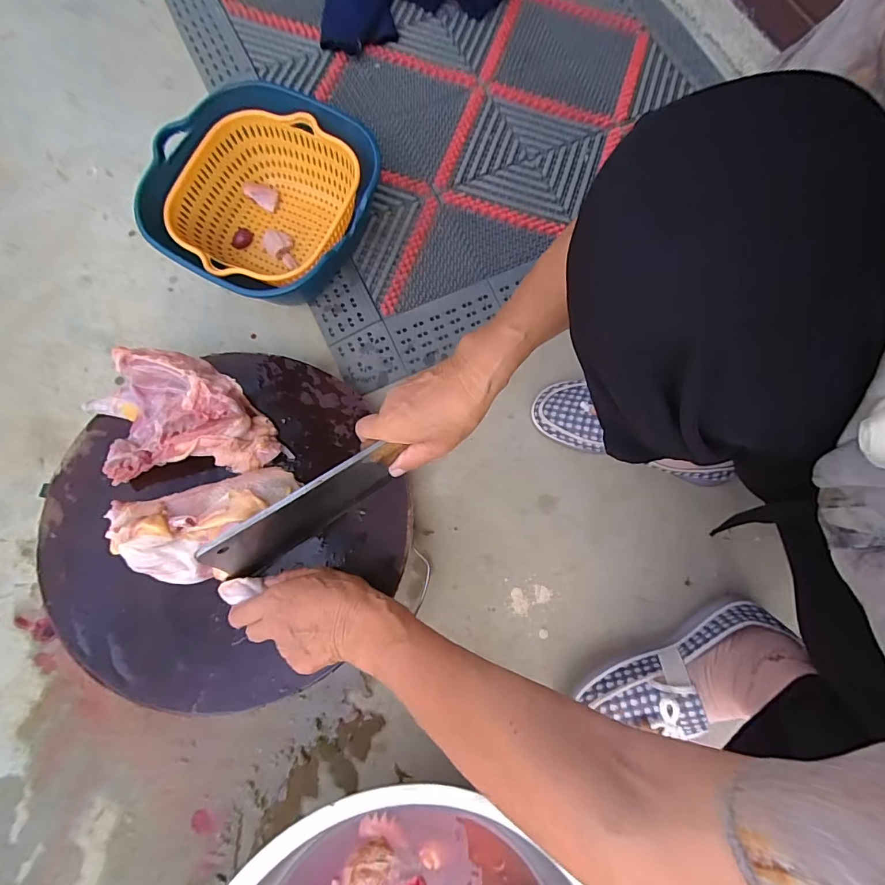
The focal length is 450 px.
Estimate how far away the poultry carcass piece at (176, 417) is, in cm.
46.4
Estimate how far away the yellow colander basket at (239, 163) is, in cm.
55.3
